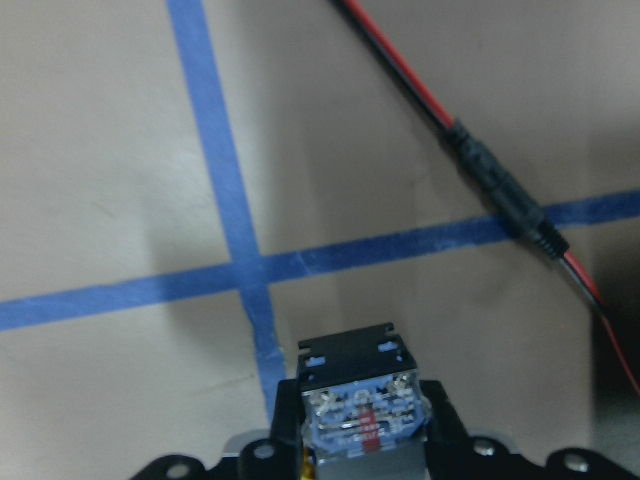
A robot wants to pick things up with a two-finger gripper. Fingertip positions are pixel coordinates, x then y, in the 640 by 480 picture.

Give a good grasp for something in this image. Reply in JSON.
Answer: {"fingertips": [[469, 233], [541, 159]]}

